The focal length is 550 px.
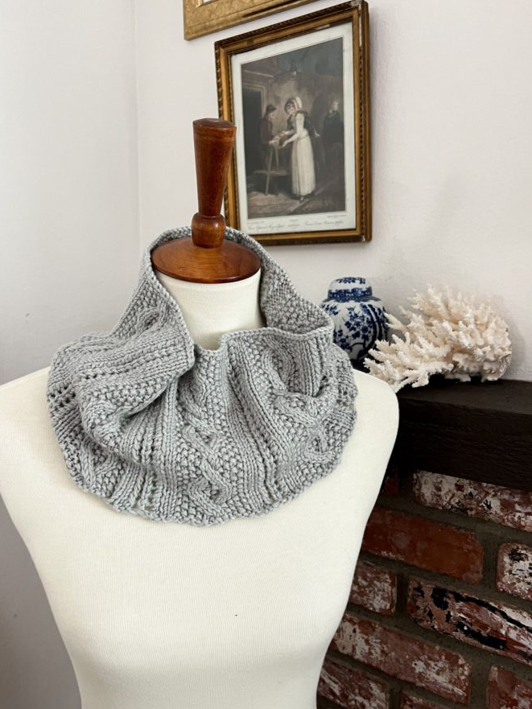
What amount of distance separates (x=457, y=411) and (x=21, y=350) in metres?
0.79

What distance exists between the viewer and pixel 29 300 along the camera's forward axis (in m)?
1.04

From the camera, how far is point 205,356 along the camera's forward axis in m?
0.56

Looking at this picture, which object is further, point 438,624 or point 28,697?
point 28,697

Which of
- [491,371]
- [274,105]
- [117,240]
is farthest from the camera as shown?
[117,240]

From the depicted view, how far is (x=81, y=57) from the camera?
1.11 metres

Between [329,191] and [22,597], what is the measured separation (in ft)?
3.12

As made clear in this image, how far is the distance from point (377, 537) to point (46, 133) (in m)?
0.94

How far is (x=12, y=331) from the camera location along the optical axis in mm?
1013

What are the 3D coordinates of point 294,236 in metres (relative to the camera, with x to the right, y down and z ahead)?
(0.05, -0.22, 1.02)

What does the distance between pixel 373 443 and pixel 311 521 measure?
120mm

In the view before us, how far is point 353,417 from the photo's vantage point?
2.00ft

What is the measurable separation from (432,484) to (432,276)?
33 cm

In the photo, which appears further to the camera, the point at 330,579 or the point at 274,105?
the point at 274,105

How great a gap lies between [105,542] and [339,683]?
664 millimetres

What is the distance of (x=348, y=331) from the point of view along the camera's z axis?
0.82 meters

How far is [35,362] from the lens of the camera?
1.07m

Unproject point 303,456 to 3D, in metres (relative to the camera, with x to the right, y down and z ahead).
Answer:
(0.04, 0.10, 0.56)

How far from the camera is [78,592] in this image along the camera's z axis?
19.4 inches

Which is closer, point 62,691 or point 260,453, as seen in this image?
point 260,453

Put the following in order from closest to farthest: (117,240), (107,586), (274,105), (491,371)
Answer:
(107,586), (491,371), (274,105), (117,240)

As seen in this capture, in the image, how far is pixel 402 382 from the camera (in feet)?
2.42

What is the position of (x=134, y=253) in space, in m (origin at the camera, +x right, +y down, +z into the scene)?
(-0.30, -0.23, 1.27)
